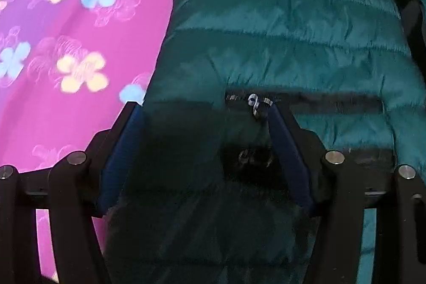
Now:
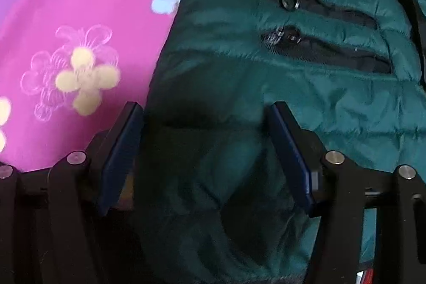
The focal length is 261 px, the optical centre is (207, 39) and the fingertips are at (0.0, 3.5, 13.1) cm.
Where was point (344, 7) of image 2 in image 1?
[339, 95]
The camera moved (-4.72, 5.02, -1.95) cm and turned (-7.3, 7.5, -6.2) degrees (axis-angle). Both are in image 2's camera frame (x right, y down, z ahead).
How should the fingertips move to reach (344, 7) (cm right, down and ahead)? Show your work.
In image 1: (339, 95)
Lens distortion: too large to triangulate
Depth ≈ 18.7 cm
Right of the camera ≈ 11.0 cm
Down from the camera ≈ -2.5 cm
Offset = (right, down, depth) - fingertips = (11.0, -2.5, 18.7) - (0.0, 3.5, 13.1) = (11.0, -6.0, 5.6) cm
Between the fingers? no
